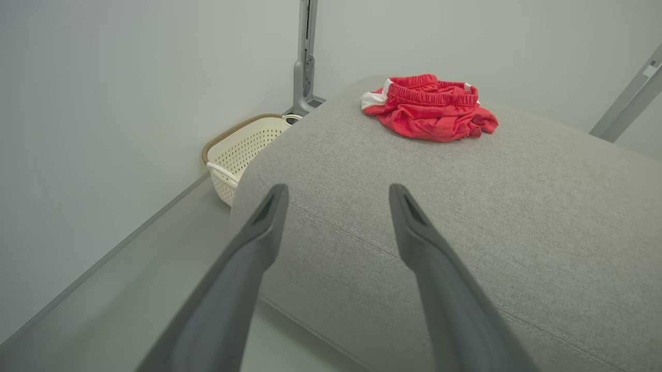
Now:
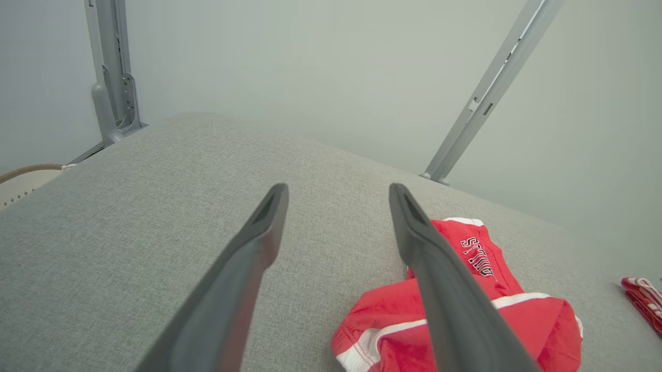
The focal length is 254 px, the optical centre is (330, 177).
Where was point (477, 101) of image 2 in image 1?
[655, 65]
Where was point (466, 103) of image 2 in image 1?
[639, 69]
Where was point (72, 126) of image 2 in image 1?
[281, 91]
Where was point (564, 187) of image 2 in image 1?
out of view
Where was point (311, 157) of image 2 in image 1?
[488, 103]
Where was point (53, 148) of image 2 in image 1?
[271, 105]
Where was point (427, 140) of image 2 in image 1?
[590, 107]
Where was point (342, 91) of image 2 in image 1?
[499, 58]
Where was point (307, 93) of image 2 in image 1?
[463, 62]
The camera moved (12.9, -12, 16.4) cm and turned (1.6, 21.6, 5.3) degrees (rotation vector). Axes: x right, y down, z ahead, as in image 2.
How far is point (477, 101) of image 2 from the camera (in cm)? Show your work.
Same point in image 1: (655, 65)
Lens distortion: too large to triangulate
Depth by eye: about 68.9 cm
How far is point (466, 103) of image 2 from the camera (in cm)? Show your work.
Same point in image 1: (639, 69)
Lens distortion: too large to triangulate
Depth by eye: about 69.3 cm
